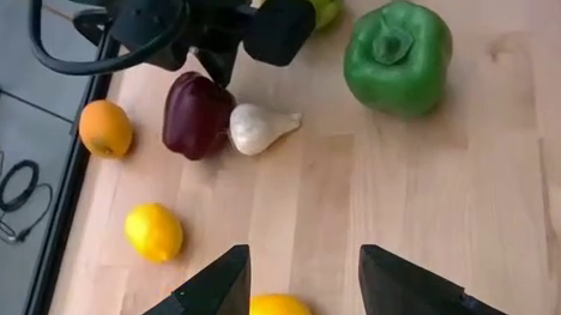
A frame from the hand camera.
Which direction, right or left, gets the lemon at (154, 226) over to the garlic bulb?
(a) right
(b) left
a
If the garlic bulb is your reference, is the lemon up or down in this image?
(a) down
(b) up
a
